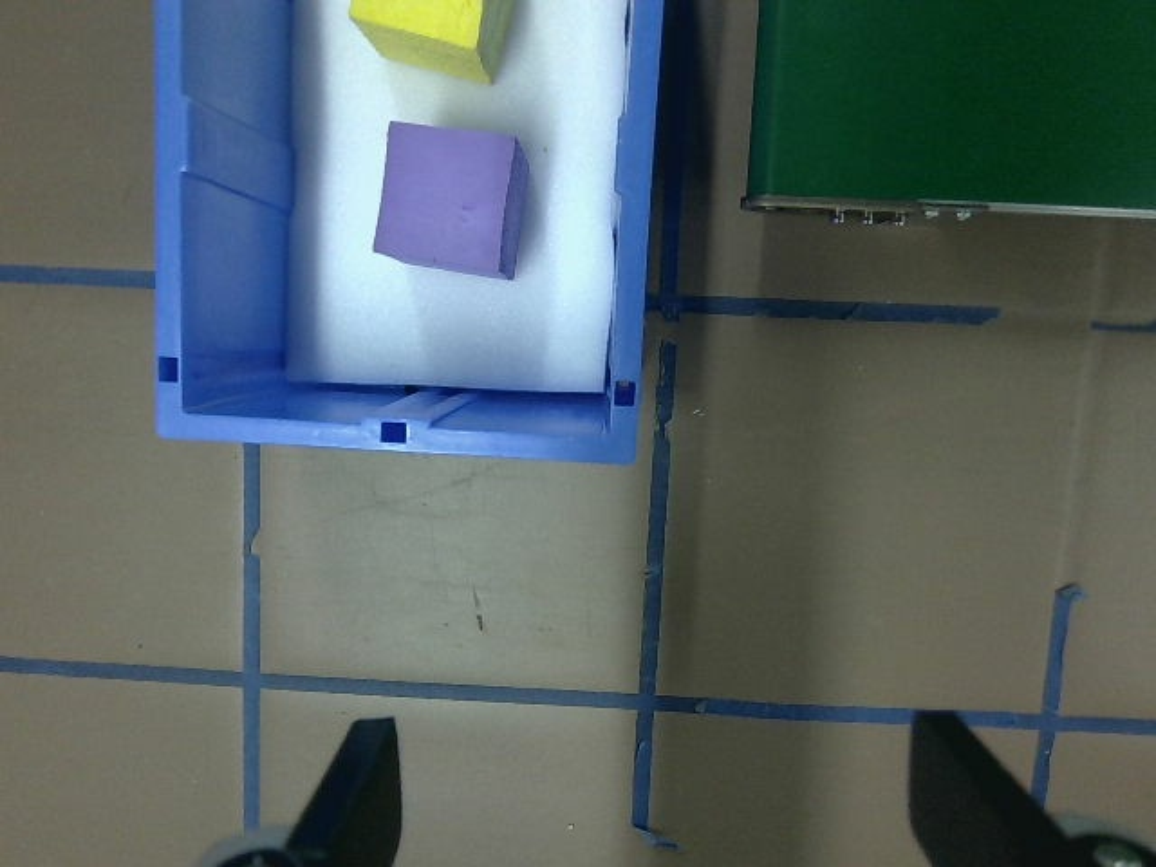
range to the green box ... 15 in
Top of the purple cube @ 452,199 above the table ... 4 in
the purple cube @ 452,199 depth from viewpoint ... 15 in
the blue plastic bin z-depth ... 14 in
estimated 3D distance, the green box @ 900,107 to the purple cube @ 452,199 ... 8 in
